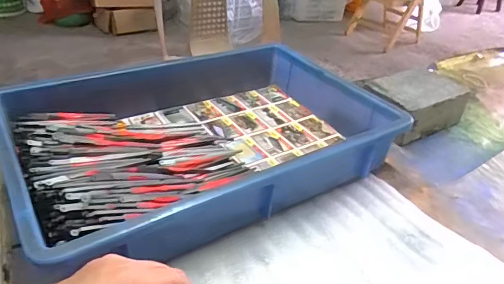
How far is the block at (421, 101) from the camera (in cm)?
65.3
